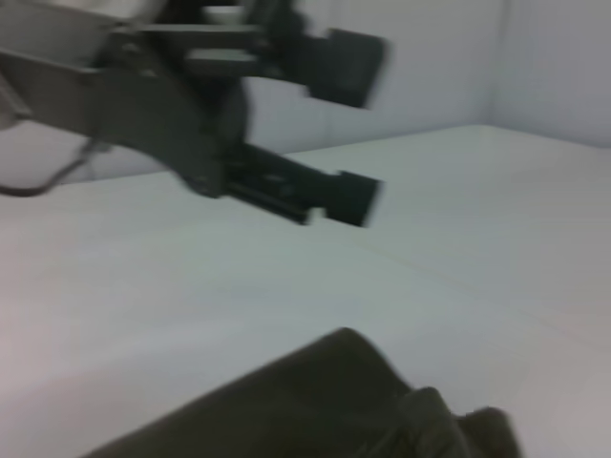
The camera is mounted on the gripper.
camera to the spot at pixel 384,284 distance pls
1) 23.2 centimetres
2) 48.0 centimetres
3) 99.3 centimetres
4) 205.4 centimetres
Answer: 2
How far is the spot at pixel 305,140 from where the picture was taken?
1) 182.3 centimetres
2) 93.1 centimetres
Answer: 2
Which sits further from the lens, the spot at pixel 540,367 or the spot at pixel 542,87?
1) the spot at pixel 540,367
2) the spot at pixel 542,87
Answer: 2
